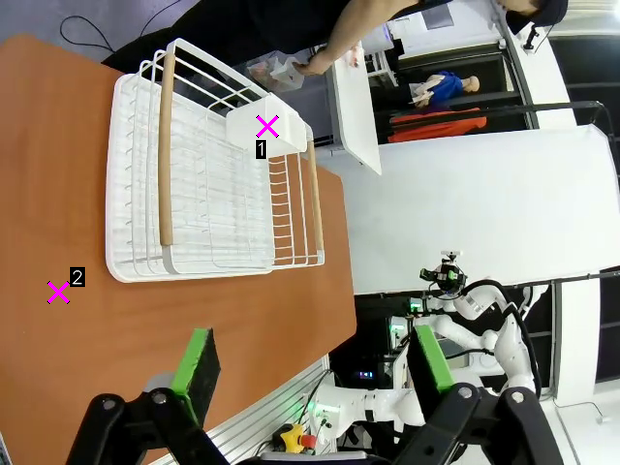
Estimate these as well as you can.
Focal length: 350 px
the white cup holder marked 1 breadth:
162 millimetres
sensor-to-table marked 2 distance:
341 millimetres
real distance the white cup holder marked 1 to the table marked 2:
424 millimetres
